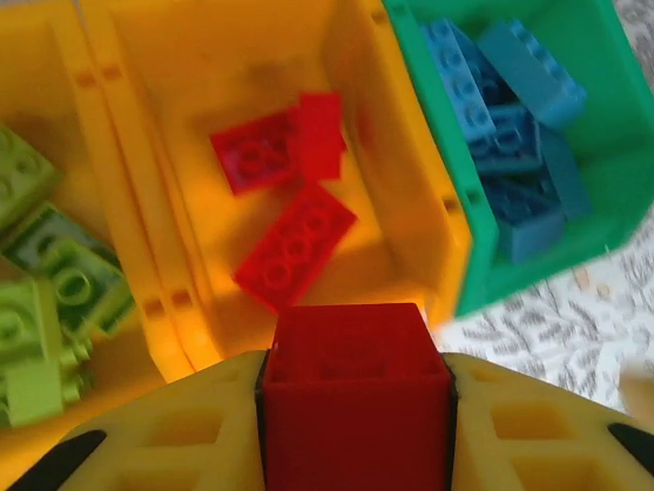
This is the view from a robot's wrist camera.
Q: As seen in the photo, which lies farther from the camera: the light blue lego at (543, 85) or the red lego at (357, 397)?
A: the light blue lego
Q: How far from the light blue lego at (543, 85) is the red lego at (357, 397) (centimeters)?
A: about 21.0 cm
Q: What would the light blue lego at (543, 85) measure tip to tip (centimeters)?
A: about 6.8 cm
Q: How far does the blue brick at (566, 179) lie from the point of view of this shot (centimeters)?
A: about 25.9 cm
